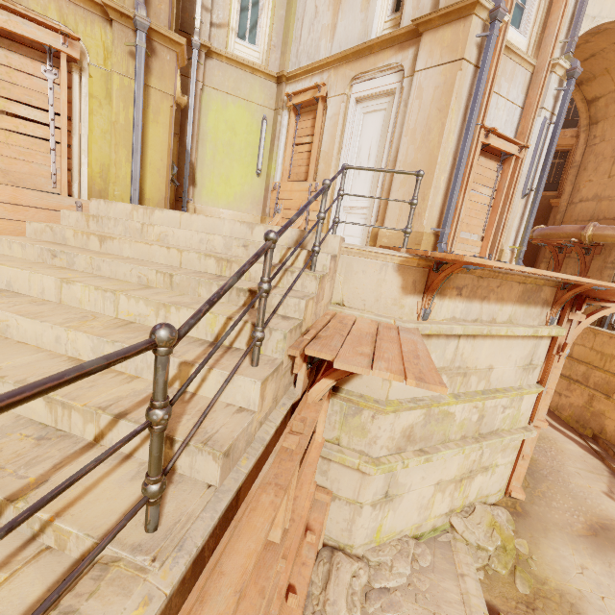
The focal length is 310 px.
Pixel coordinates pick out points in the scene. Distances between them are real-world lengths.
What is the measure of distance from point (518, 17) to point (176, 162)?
29.2ft

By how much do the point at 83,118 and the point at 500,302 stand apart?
7662mm

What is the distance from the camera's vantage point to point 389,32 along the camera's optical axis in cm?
677

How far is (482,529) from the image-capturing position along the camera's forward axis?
19.0 ft

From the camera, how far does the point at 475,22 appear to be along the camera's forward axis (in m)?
5.74

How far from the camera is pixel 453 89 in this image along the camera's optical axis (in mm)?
5977

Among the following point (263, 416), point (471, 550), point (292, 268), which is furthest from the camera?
point (471, 550)

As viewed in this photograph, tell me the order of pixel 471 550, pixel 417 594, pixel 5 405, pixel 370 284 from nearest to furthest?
pixel 5 405 → pixel 370 284 → pixel 417 594 → pixel 471 550

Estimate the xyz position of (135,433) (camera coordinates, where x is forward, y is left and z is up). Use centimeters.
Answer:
(119, 66, -49)

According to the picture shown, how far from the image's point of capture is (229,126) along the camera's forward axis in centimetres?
916

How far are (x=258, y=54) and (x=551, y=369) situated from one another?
1157 cm

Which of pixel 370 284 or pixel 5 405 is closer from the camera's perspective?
pixel 5 405

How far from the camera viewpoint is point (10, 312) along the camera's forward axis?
8.55ft

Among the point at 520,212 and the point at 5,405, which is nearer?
the point at 5,405

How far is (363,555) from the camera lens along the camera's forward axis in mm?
5137

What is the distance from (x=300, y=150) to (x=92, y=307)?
8.12m

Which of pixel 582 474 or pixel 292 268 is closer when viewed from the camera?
pixel 292 268

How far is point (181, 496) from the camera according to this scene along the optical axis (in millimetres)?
1634

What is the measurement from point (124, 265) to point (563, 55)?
10.3 metres

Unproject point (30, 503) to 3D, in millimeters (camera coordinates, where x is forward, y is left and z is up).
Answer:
(1468, 1323, -933)

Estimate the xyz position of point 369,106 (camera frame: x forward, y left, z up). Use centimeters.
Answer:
(761, -153, 498)

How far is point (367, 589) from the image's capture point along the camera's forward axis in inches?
186

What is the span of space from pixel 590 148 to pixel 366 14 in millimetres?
9469
